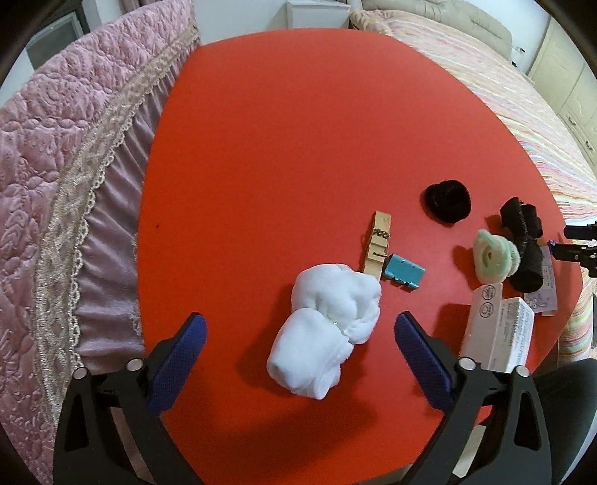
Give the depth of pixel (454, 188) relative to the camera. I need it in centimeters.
14.6 centimeters
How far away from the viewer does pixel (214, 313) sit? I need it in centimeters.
13.3 centimeters
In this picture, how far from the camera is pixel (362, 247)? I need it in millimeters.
149 millimeters
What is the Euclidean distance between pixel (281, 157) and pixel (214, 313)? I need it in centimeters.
13.1 centimeters
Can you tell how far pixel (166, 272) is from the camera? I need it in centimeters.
14.3 centimeters
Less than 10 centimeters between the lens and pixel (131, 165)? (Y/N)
N
